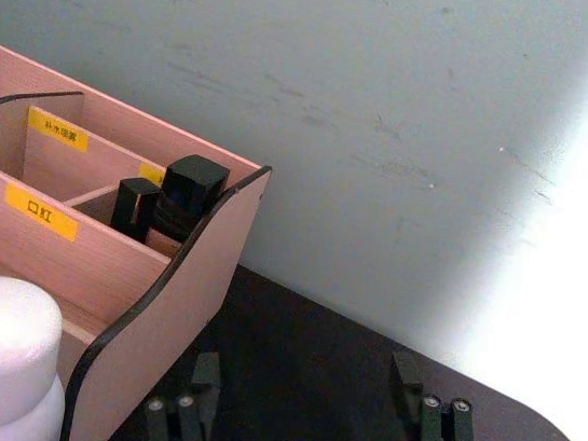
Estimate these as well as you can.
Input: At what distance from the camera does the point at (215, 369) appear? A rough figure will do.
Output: 0.15m
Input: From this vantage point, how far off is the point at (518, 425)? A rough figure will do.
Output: 0.39m
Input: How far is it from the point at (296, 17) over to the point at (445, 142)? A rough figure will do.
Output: 0.17m
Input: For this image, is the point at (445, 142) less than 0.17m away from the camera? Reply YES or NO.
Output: NO
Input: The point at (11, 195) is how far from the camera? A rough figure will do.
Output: 0.24m
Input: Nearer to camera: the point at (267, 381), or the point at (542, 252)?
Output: the point at (267, 381)
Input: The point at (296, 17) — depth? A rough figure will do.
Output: 0.37m
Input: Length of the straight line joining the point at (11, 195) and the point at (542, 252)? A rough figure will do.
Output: 0.41m
